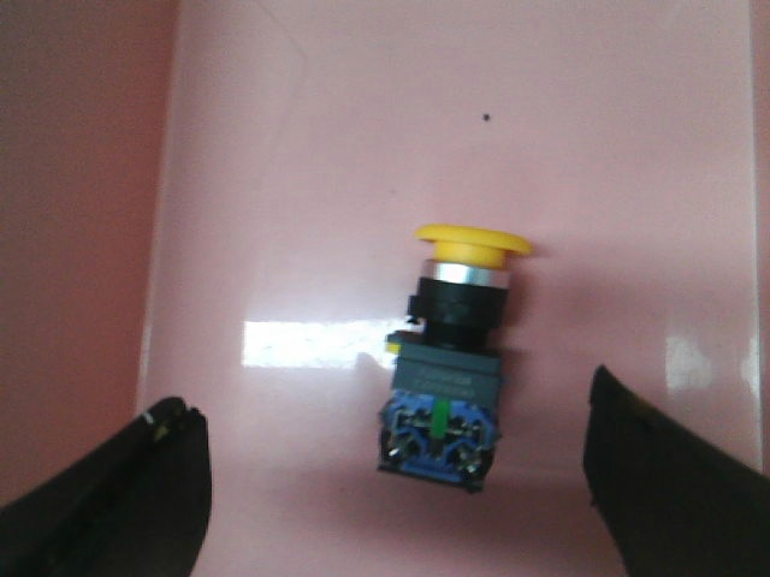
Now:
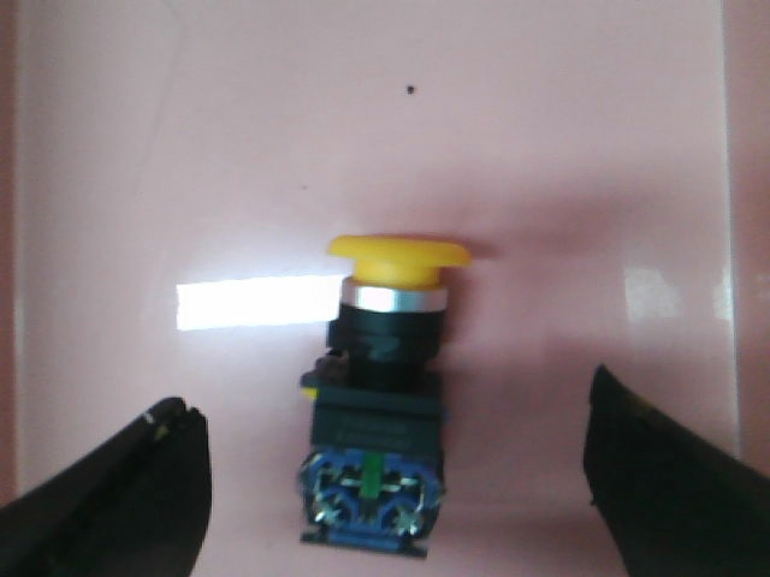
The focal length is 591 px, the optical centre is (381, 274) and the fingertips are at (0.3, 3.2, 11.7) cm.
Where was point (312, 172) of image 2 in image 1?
[401, 180]
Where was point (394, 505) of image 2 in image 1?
[457, 445]
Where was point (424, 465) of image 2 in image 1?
[484, 414]
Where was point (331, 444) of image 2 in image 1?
[408, 389]
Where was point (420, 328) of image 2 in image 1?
[487, 300]
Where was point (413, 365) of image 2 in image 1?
[479, 333]
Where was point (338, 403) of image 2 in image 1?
[416, 358]
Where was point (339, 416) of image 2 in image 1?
[416, 367]
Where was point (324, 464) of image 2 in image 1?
[400, 406]
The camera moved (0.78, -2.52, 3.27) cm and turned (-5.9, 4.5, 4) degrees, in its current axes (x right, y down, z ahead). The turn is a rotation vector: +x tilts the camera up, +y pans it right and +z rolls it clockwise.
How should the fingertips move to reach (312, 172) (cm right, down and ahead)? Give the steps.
Same point in image 1: (401, 180)
Lens distortion: small
With the camera's turn undone = (401, 180) rotated by (5.9, -4.5, -4) degrees = (346, 117)
Parallax in y = 117 − 172 = -55 px
Pixels from centre = 117 − 274 = -157 px
Depth = (focal length × move down − pixels from centre × move ahead) ÷ parallax = (591 × (-2.52) − (-157) × 3.27) ÷ (-55) = (-1489.32 − (-513.39)) ÷ (-55) = -975.93 ÷ (-55) = 17.7 cm
Right of the camera = (x − centre x) × depth ÷ focal length = (312 − 381) × 17.7 ÷ 591 = -2.1 cm
Down from the camera = (y − centre y) × depth ÷ focal length = (172 − 274) × 17.7 ÷ 591 = -3.1 cm
From the fingertips = (right, down, depth) − fingertips = (-2.1, -3.1, 17.7) − (0.3, 3.2, 11.7) = (-2.4, -6.3, 6.0) cm
Between the fingers? no
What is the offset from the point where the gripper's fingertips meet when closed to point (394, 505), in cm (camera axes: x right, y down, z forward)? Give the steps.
Same point in image 1: (457, 445)
Lens distortion: small
With the camera's turn undone = (457, 445) rotated by (5.9, -4.5, -4) degrees = (418, 376)
Parallax in y = 376 − 505 = -129 px
Pixels from centre = 376 − 274 = 102 px
Depth = (focal length × move down − pixels from centre × move ahead) ÷ parallax = (591 × (-2.52) − 102 × 3.27) ÷ (-129) = (-1489.32 − 333.54) ÷ (-129) = -1822.86 ÷ (-129) = 14.1 cm
Right of the camera = (x − centre x) × depth ÷ focal length = (394 − 381) × 14.1 ÷ 591 = 0.3 cm
Down from the camera = (y − centre y) × depth ÷ focal length = (505 − 274) × 14.1 ÷ 591 = 5.5 cm
From the fingertips = (right, down, depth) − fingertips = (0.3, 5.5, 14.1) − (0.3, 3.2, 11.7) = (0.0, 2.3, 2.4) cm
Between the fingers? no
